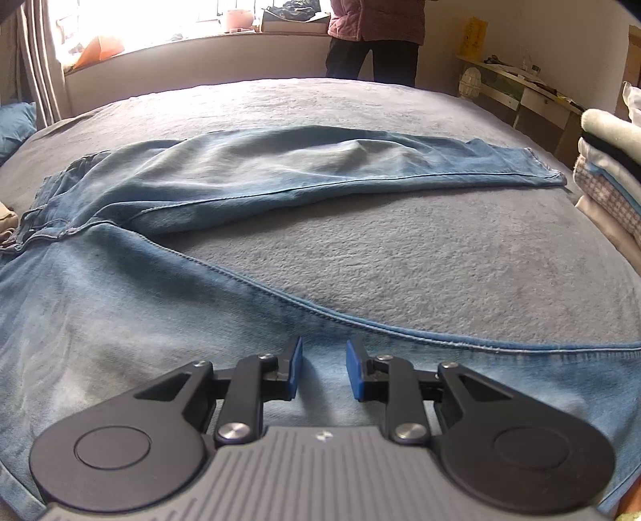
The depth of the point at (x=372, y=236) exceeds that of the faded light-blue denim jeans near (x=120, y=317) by 4 inches.
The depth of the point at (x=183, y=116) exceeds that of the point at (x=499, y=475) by 16 inches.
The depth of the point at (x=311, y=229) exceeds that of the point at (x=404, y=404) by 7 inches.
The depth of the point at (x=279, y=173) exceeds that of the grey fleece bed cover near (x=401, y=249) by 2 inches.
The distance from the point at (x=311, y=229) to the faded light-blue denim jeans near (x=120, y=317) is 6 inches.
